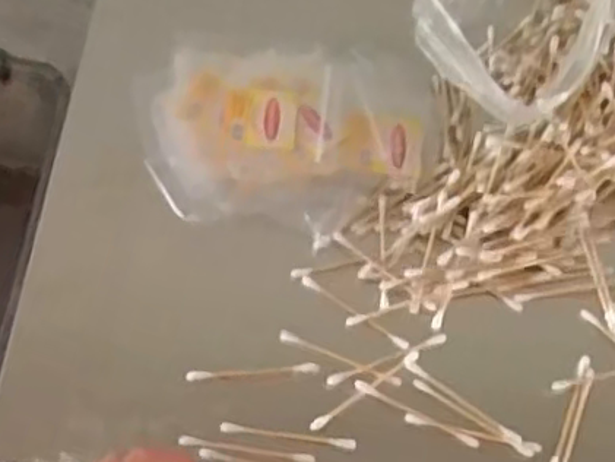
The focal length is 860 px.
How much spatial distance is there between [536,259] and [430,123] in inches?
4.09

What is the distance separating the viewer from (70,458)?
1.476 feet

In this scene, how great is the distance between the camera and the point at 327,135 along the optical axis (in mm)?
510

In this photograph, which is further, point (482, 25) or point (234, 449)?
point (482, 25)

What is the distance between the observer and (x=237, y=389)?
0.470 metres

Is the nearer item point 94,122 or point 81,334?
point 81,334

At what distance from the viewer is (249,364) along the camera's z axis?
18.76 inches

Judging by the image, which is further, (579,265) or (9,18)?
(9,18)

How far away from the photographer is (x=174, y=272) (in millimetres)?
489

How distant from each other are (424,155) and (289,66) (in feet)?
0.328

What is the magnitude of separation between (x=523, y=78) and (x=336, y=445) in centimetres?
25.5

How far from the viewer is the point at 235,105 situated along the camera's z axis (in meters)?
0.517

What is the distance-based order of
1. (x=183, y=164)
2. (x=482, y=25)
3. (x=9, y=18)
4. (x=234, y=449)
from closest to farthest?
(x=234, y=449) < (x=183, y=164) < (x=482, y=25) < (x=9, y=18)

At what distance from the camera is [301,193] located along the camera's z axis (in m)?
0.504

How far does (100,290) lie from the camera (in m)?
0.476

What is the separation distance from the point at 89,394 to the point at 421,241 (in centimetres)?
20.4

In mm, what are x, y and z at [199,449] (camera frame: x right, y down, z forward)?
(-57, 115, 455)

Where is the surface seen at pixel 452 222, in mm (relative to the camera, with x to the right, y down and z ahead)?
(84, -5, 504)

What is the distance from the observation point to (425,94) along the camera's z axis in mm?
537

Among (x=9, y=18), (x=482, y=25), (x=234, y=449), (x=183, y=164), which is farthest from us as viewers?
(x=9, y=18)

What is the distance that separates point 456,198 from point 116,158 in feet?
0.661

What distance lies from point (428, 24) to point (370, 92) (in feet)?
0.171

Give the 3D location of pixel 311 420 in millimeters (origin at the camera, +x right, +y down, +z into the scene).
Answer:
(2, 102, 465)
